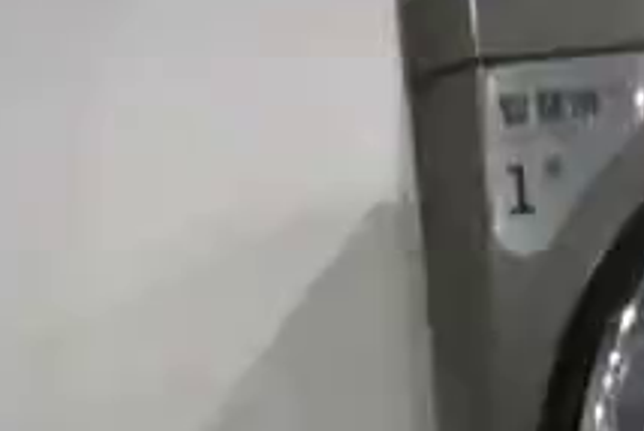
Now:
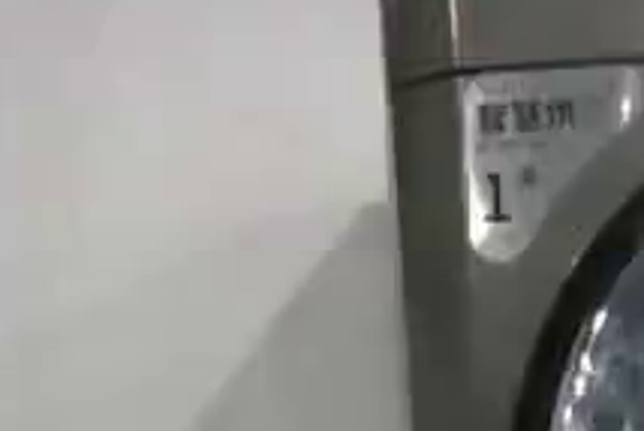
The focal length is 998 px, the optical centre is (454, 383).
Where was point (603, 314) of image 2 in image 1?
[631, 308]
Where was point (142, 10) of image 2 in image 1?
[145, 12]
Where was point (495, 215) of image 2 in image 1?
[519, 208]
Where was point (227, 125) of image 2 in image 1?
[232, 125]
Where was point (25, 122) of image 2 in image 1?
[29, 126]
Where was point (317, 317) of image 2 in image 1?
[327, 318]
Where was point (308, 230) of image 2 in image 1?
[316, 230]
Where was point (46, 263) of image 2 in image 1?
[53, 268]
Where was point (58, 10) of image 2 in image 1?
[61, 13]
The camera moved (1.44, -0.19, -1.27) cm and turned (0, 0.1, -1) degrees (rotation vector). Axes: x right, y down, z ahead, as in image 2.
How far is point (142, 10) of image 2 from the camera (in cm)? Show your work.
In image 1: (145, 12)
Lens distortion: small
Without the rotation = (145, 12) rotated by (0, -0.1, 1) degrees = (150, 6)
Parallax in x = 150 - 142 = 8 px, too small to triangulate
Depth by eye ~ 146.9 cm
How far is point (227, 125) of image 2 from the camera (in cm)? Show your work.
In image 1: (232, 125)
Lens distortion: small
Without the rotation = (232, 125) rotated by (0, -0.1, 1) degrees = (235, 121)
Parallax in x = 235 - 227 = 8 px, too small to triangulate
Depth by eye ~ 145.9 cm
